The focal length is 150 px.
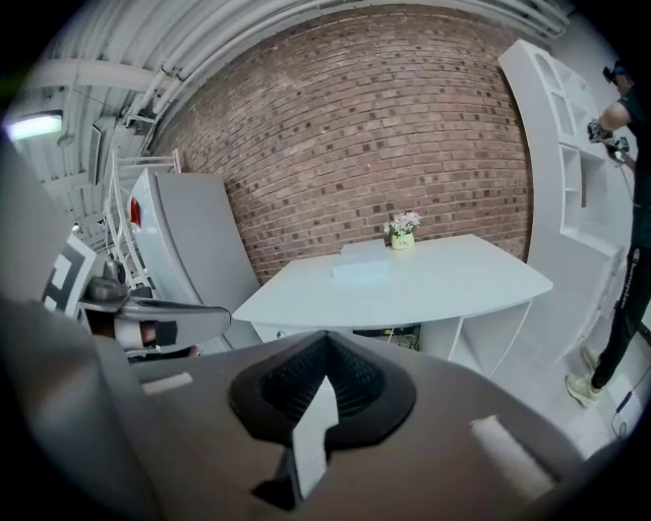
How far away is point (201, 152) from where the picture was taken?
0.921 m

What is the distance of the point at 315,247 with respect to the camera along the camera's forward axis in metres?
1.018

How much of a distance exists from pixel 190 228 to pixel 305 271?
27.35 inches

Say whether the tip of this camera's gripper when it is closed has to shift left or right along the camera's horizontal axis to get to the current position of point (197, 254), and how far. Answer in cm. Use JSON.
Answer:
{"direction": "left", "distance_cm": 71.3}

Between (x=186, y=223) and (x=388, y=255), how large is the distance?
3.591 ft

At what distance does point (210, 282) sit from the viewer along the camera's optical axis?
75.7cm

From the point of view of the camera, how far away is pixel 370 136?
694mm

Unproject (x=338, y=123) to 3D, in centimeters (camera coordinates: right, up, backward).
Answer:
(6.0, 75.6, -69.9)

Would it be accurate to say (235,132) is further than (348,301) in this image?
Yes

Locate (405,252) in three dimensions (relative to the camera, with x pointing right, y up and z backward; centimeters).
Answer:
(39.8, 2.7, -73.7)

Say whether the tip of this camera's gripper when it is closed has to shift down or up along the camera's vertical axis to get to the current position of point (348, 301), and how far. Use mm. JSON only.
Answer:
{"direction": "down", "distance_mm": 95}

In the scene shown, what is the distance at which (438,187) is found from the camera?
2.319 ft

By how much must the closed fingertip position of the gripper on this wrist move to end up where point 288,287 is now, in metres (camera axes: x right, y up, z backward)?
(-0.180, -0.087, -0.606)

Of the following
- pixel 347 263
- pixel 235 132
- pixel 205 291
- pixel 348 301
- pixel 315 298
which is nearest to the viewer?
pixel 348 301

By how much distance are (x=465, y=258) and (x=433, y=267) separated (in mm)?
160

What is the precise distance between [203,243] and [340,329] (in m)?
0.870

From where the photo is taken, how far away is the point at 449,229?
30.38 inches

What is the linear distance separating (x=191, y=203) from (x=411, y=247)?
1.254 metres

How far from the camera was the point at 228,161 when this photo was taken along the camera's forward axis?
912mm

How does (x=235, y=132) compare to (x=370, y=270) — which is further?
(x=235, y=132)

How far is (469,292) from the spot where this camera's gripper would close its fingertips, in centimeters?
50.7

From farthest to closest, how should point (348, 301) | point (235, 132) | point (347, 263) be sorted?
point (235, 132) > point (347, 263) > point (348, 301)

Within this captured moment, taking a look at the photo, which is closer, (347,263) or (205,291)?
(347,263)

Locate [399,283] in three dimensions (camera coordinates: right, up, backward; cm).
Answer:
(25.8, -9.1, -52.0)

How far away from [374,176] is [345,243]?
1.423 feet

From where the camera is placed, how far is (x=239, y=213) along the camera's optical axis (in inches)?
41.37

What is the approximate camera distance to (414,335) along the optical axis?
98.4 cm
